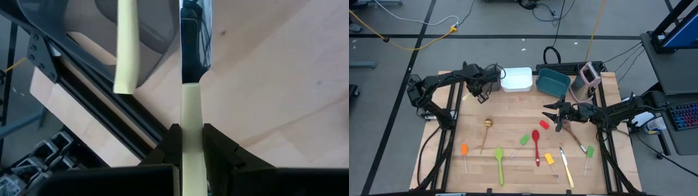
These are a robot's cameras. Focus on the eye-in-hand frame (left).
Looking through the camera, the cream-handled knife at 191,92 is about 3.8in away.
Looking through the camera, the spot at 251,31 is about 6.7in away.
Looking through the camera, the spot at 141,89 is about 9.9in away.
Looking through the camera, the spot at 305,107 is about 7.3in away.
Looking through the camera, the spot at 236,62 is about 7.4in away.
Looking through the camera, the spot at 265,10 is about 6.2in away.
